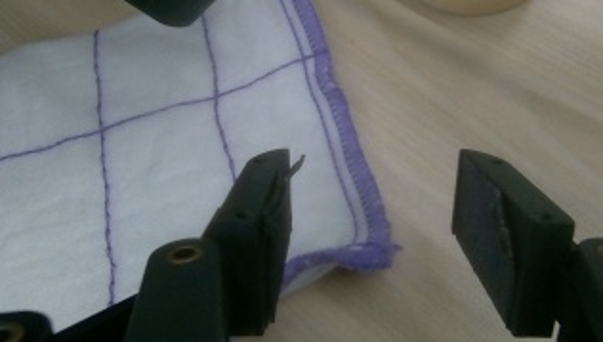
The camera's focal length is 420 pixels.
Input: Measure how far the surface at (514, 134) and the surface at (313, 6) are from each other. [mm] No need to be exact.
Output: 100
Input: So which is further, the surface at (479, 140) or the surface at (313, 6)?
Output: surface at (313, 6)
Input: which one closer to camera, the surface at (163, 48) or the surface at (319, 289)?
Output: surface at (319, 289)
